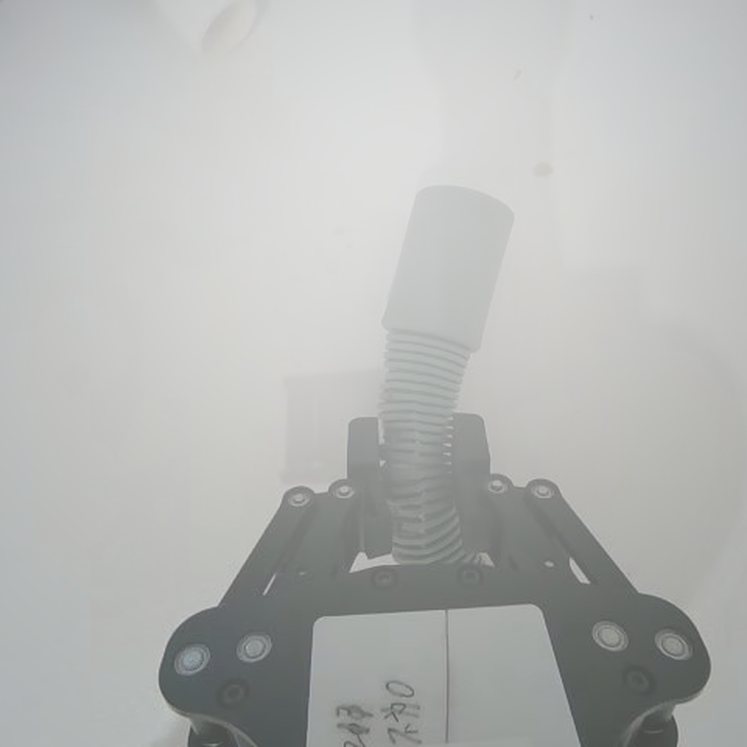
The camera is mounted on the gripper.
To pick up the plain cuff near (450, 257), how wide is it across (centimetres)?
~2.7 cm.

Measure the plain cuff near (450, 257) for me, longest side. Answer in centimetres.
~3.9 cm.

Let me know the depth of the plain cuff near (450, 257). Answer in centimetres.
~15.8 cm.

